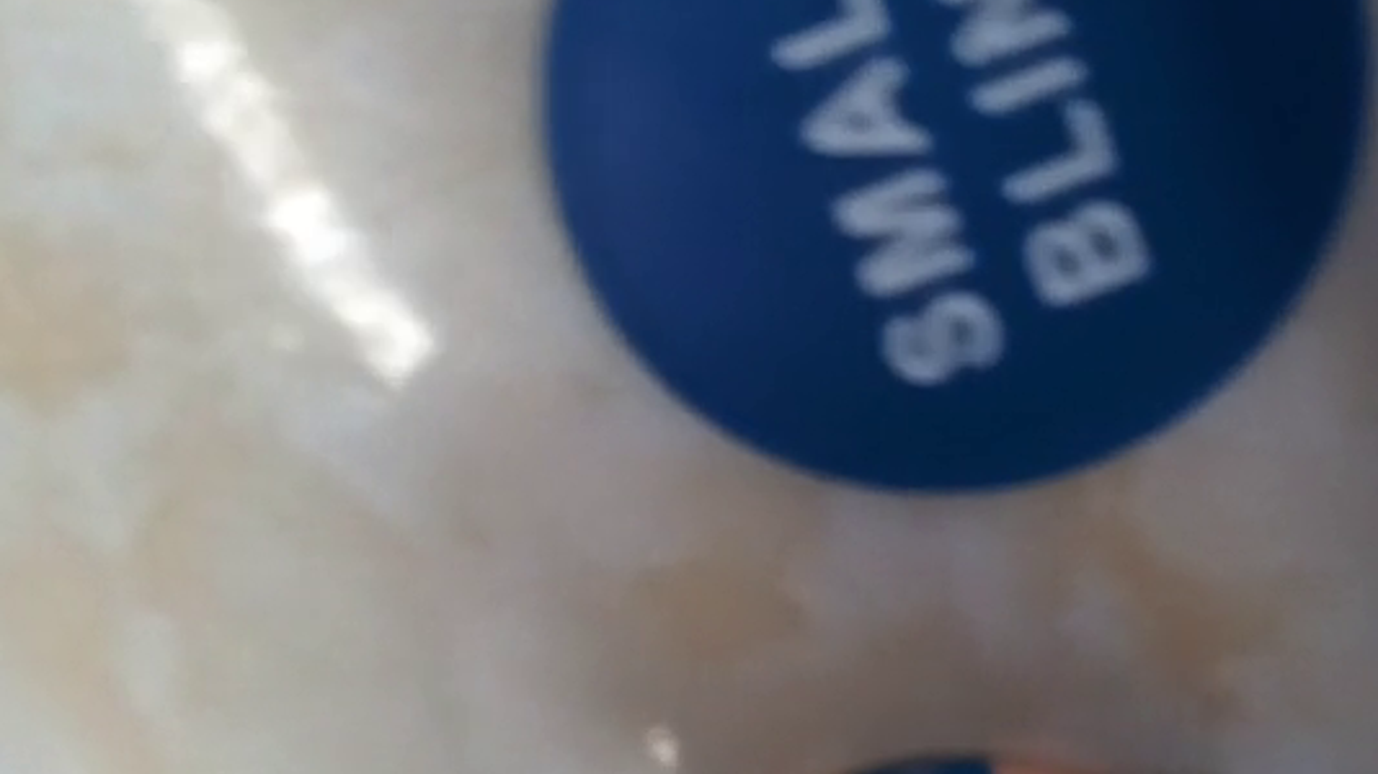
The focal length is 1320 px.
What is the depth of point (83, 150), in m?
0.08
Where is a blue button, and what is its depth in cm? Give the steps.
Position in the image: (961, 55)
Edge pixels: (548, 81), (1366, 81)
Apparent size = 1366 - 548 = 818 px
Physical size ≈ 4.8 cm
Depth = focal length * physical size / apparent size = 1320 * 4.8 / 818 = 7.7 cm
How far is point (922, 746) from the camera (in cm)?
9.0
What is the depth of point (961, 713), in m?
0.09
